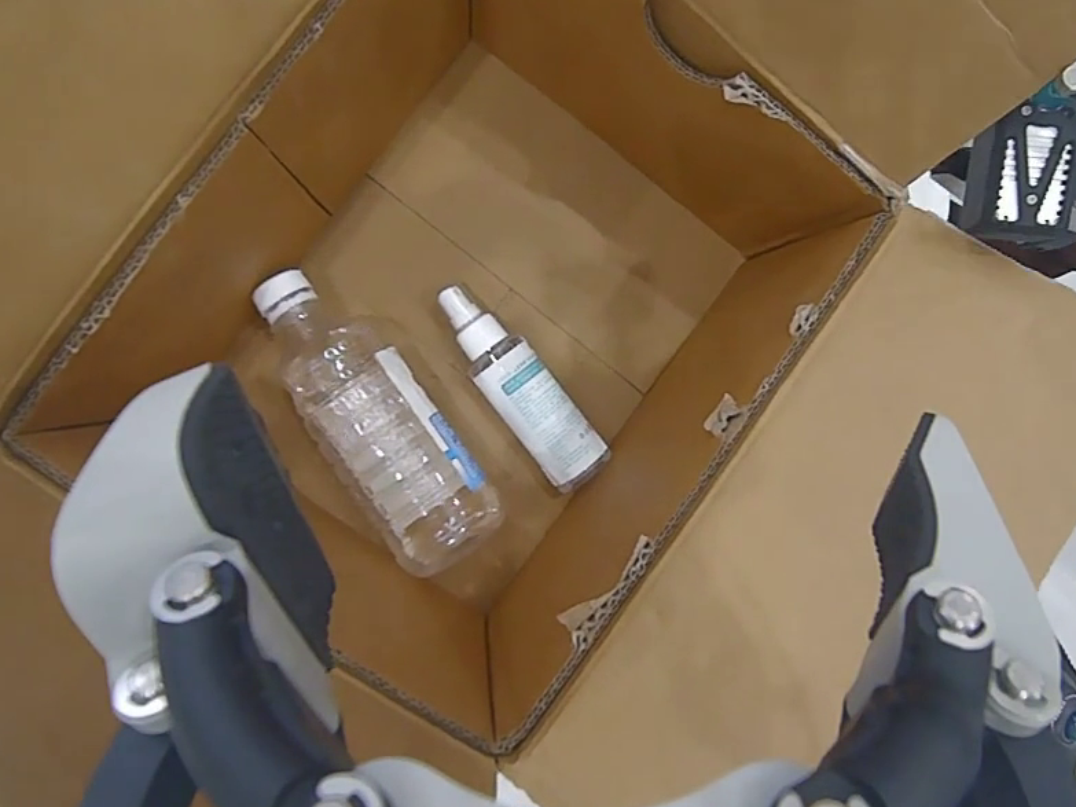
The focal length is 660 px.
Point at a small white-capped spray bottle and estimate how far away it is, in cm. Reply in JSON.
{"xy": [527, 400], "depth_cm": 38.6}
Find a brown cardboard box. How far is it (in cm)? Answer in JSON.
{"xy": [584, 66], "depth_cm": 35.3}
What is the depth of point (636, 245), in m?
0.430
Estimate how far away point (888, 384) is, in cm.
27.2
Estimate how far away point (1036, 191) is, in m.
0.257
